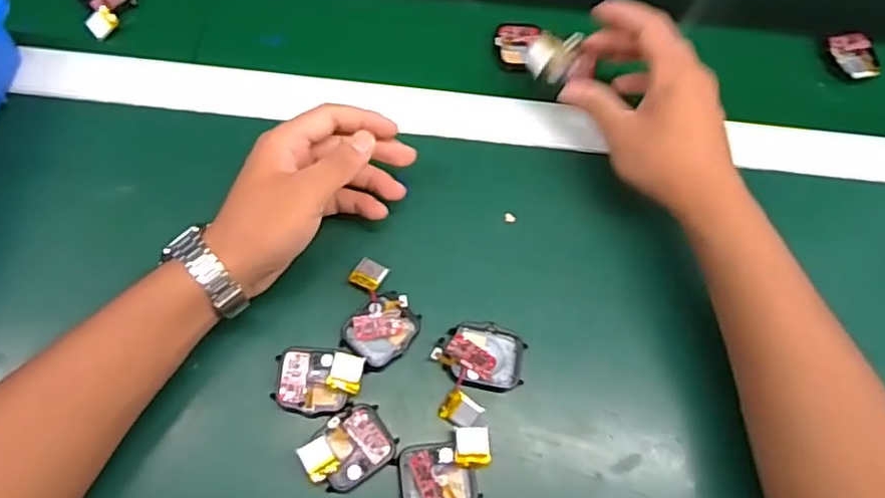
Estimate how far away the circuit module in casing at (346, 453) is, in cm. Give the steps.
Edge pixels: (307, 477), (386, 425)
Actual size ≈ 5.4 cm
Size in pixels = √((386 − 307)² + (477 − 425)²) = 95 px
Focal length ≈ 610 px
Depth = focal length × actual size / size in pixels = 610 × 5.4 / 95 = 34.7 cm
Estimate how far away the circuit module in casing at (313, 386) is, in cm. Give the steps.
Edge pixels: (277, 382), (360, 382)
Actual size ≈ 5.0 cm
Size in pixels = 360 − 277 = 83 px
Depth = focal length × actual size / size in pixels = 610 × 5.0 / 83 = 36.7 cm
